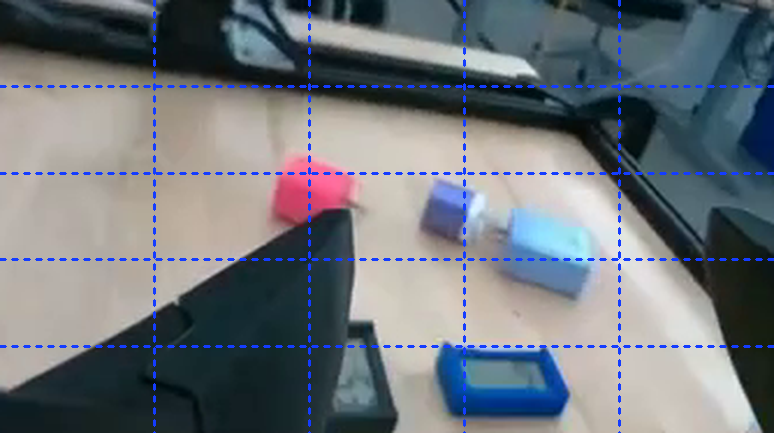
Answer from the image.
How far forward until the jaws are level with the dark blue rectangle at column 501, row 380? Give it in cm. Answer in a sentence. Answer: The approach-axis offset between the TCP and the dark blue rectangle at column 501, row 380 is 20.8 centimetres.
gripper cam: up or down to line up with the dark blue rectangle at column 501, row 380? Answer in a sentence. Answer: As shown by the wrist cam, the gripper reaches the dark blue rectangle at column 501, row 380 in aim by moving down.
